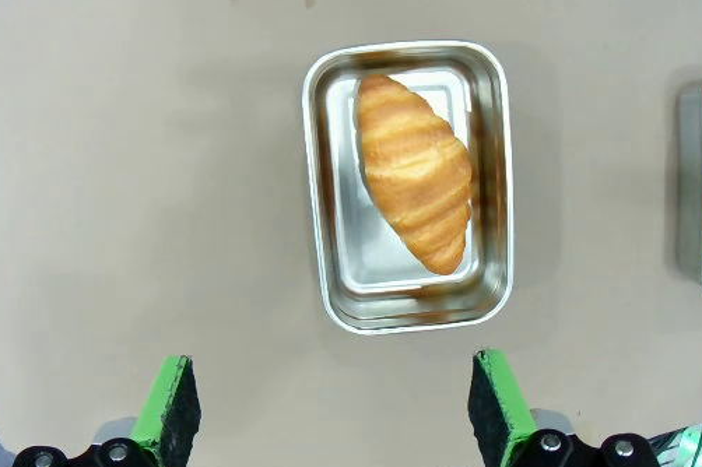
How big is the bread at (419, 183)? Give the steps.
Physical size: about 13.0 cm
Edges: (403, 86), (434, 272)
Apparent size = sqrt((434 - 403)^2 + (272 - 86)^2) = 189 px
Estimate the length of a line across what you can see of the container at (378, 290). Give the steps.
Physical size: about 13.4 cm
Edges: (311, 194), (510, 178)
Apparent size = sqrt((510 - 311)^2 + (194 - 178)^2) = 200 px
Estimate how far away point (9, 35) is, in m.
0.35
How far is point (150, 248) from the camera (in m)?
0.39
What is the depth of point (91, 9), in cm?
34.5
